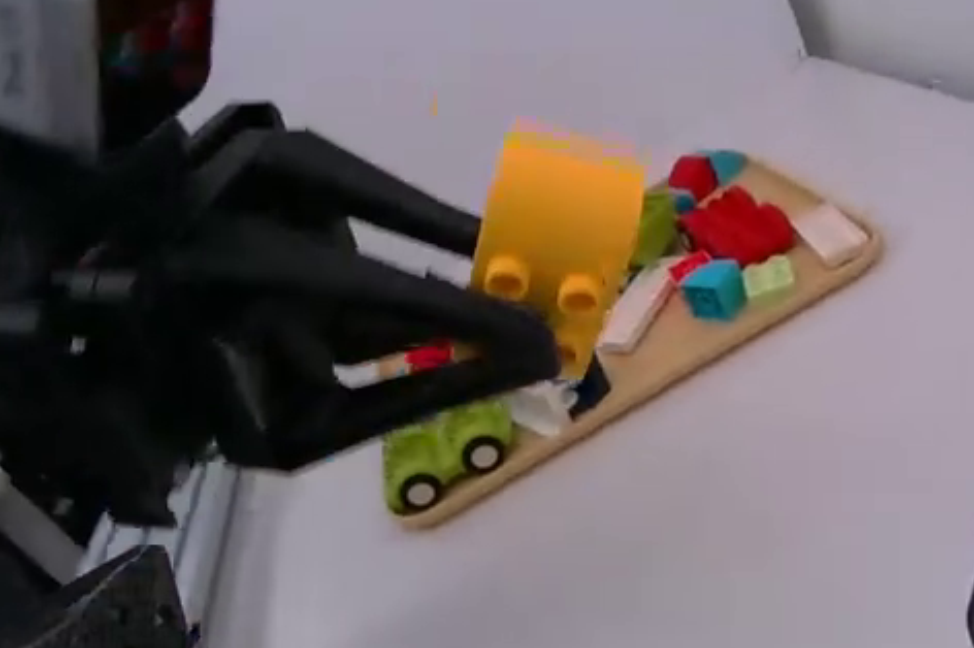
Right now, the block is 9.0 cm from the gripper tips.
